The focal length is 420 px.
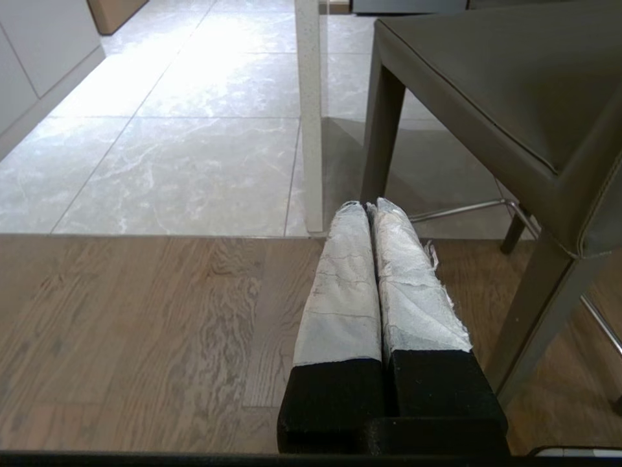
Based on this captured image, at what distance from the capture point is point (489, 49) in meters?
0.481

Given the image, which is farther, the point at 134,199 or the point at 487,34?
the point at 134,199

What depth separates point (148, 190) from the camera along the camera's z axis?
1221mm

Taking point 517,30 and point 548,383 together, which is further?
point 548,383

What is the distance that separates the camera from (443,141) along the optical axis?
4.489ft

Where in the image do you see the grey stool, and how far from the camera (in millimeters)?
(563,110), 376 millimeters

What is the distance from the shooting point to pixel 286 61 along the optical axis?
6.014 ft

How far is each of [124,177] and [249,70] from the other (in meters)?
0.794

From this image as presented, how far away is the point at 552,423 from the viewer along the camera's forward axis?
0.727 m

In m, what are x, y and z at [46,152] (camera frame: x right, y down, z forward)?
(-0.831, -0.256, 1.356)

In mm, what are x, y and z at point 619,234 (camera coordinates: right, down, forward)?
(225, 1, 292)

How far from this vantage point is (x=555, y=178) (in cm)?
31.0

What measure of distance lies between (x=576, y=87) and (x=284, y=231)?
77.2 centimetres

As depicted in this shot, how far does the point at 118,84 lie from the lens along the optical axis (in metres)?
1.694

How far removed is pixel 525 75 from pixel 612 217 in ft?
0.717

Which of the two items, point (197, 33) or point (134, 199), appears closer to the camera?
point (134, 199)

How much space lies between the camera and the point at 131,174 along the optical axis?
4.169 feet

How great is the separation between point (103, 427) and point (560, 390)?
2.768ft
